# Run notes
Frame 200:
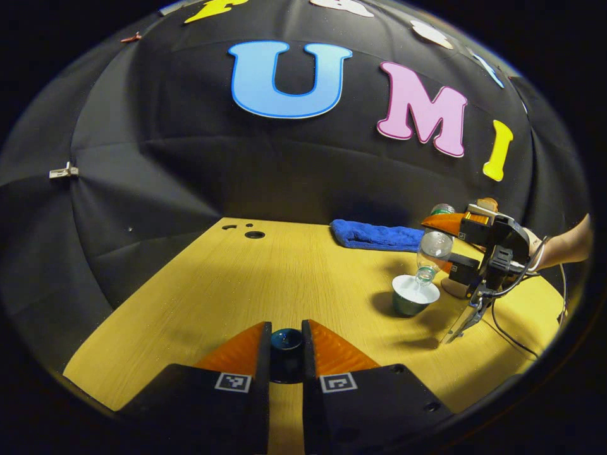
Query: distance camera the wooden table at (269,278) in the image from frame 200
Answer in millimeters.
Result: 339
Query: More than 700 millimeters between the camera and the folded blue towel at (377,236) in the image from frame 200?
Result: no
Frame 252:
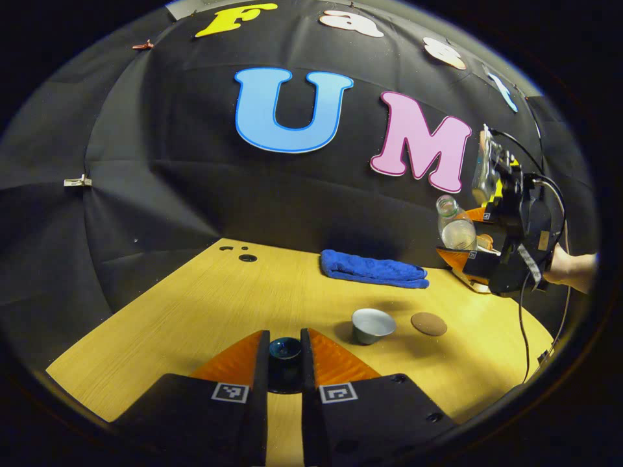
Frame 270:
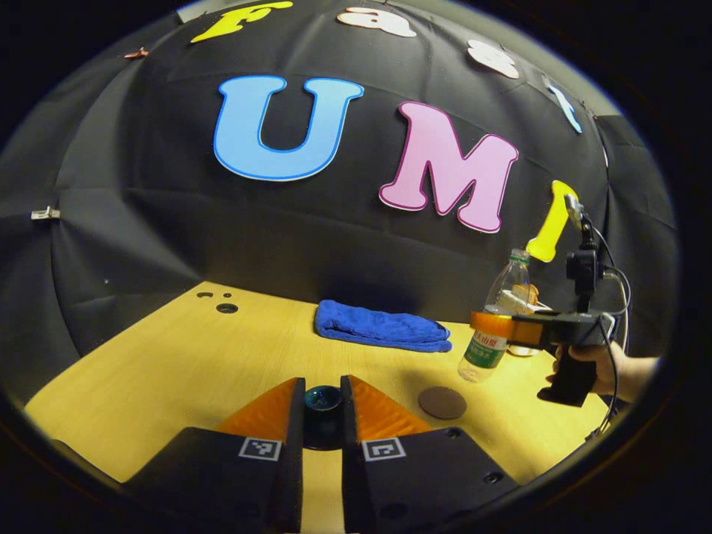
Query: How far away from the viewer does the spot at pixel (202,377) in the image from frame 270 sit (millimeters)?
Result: 266
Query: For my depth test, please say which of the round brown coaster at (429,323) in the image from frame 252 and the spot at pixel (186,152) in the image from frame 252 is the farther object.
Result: spot at pixel (186,152) in the image from frame 252
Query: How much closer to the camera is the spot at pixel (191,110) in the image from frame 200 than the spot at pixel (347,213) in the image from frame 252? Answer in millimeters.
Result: 217
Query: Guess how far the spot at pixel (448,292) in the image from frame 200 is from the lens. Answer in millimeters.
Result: 309
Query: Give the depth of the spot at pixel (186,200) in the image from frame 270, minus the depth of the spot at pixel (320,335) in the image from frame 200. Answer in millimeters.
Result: 340
